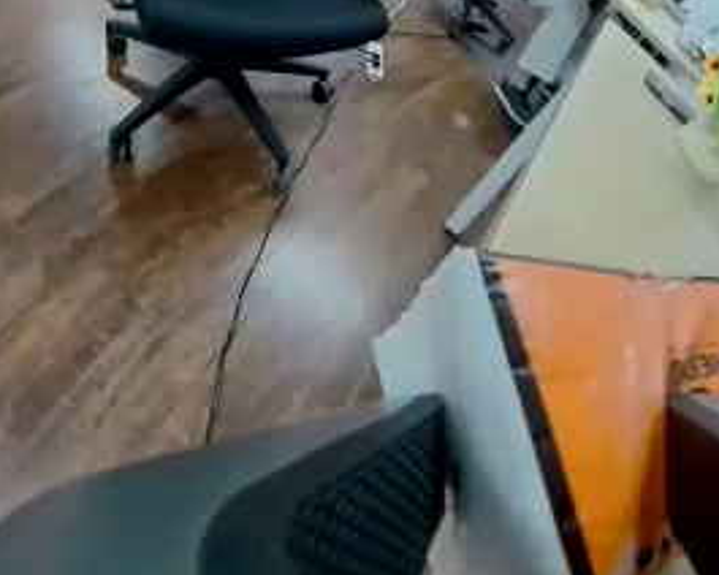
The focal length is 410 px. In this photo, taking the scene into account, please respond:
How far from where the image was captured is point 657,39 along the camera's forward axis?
826 mm

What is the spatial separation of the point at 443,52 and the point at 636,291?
6.276ft

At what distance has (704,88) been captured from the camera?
1.100 feet

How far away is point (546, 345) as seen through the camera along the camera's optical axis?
0.077 meters

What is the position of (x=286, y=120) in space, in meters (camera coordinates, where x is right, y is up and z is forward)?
(-0.234, 0.466, 1.197)

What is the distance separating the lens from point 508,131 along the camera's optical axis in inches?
60.86

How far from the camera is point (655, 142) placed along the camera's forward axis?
38.7 centimetres

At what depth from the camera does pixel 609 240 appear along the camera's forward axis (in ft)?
0.831

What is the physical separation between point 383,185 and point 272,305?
0.479m

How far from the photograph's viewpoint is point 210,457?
0.073 metres

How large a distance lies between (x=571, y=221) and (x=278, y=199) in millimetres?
917

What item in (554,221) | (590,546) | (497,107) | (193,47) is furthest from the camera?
(497,107)

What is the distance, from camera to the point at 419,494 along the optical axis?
89 mm

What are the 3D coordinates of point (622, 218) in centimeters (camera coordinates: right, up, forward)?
(20.3, 5.1, 27.3)

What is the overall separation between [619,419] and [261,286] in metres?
0.945

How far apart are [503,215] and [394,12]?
190.0cm

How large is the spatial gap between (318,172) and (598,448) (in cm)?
115.1

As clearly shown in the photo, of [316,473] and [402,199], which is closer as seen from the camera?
[316,473]

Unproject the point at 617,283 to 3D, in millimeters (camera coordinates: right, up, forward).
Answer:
(58, -1, 82)

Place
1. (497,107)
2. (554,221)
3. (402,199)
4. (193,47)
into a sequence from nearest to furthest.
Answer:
1. (554,221)
2. (193,47)
3. (402,199)
4. (497,107)

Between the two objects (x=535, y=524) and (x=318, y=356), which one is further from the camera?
(x=318, y=356)

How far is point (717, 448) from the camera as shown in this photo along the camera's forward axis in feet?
0.177

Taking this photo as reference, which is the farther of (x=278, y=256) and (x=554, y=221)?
(x=278, y=256)
